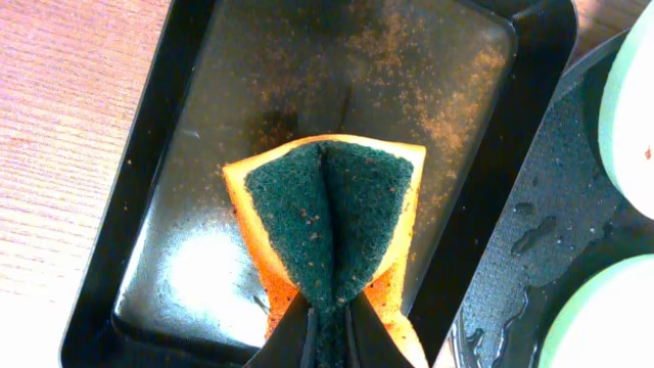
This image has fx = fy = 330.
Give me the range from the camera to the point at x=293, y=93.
18.6 centimetres

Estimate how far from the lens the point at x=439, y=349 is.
18.9 centimetres

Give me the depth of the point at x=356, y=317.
7.2 centimetres

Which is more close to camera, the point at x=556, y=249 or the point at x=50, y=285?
the point at x=50, y=285

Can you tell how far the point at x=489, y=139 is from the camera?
20.4 centimetres

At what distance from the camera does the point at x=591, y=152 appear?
23.0 centimetres

